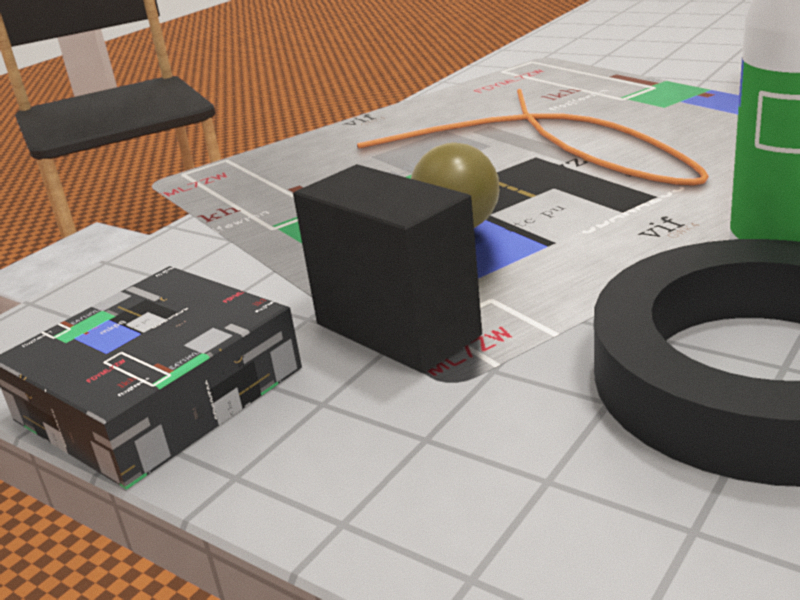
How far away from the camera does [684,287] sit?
0.330m

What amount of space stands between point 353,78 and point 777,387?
152.39 inches

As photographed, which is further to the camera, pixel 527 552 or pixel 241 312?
pixel 241 312

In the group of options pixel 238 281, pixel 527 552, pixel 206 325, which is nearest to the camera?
pixel 527 552

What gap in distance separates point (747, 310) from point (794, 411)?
0.306 feet

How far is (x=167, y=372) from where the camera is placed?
0.301m

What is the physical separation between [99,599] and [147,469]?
1272 millimetres

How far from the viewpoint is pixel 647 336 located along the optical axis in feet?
0.967

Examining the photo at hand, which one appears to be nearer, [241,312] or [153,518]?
[153,518]

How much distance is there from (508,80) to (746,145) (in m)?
0.326

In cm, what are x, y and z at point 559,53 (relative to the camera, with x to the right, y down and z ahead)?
(12.4, -19.2, 70.1)

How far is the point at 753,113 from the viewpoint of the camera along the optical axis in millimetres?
337

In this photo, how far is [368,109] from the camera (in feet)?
11.671

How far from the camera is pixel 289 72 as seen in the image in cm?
420.8

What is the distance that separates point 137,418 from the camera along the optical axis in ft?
0.951

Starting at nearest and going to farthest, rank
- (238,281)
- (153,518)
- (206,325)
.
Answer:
(153,518) → (206,325) → (238,281)

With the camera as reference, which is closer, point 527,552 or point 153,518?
point 527,552

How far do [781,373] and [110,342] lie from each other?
236mm

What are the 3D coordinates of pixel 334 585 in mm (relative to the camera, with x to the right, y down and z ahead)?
(-18, 79, 248)

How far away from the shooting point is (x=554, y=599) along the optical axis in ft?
0.771

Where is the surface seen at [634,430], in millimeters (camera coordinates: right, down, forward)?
(75, 42, 287)

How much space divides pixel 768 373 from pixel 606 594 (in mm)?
117

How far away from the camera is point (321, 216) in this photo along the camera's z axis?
0.337 m
